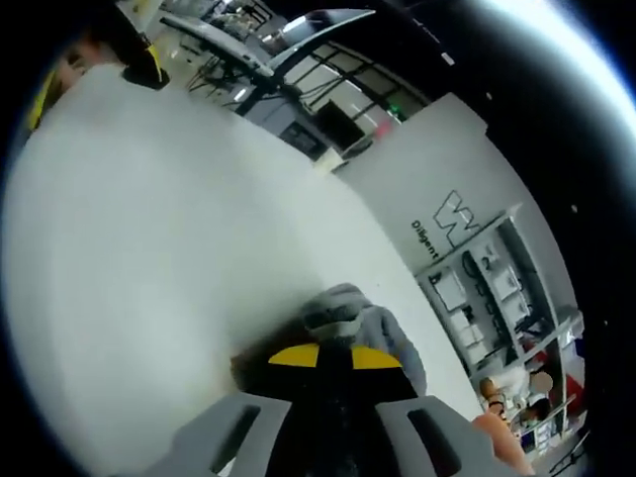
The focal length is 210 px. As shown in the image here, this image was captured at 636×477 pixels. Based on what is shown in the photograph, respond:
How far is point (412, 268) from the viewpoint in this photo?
245.6 cm

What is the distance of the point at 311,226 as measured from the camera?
1.227ft

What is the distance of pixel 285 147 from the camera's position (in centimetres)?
57.8

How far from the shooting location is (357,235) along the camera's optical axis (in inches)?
22.87

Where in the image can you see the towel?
[349,316]

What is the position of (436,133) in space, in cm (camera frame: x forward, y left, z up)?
(219.7, -148.5, 136.2)

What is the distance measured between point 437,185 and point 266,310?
2.72 m

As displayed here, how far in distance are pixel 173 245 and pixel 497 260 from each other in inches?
95.71

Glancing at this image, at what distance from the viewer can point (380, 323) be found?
202 mm

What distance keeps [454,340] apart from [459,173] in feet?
6.53

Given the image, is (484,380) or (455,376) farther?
(484,380)

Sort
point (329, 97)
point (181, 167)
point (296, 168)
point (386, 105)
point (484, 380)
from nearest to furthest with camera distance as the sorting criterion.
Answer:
point (181, 167), point (296, 168), point (484, 380), point (386, 105), point (329, 97)

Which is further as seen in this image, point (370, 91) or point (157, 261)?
point (370, 91)

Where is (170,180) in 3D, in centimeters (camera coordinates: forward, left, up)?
(17.0, 14.7, 5.9)

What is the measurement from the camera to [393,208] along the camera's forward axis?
8.412 feet

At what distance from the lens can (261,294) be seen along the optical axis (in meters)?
0.19

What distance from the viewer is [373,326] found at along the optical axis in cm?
18.4

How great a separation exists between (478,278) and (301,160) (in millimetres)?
2543
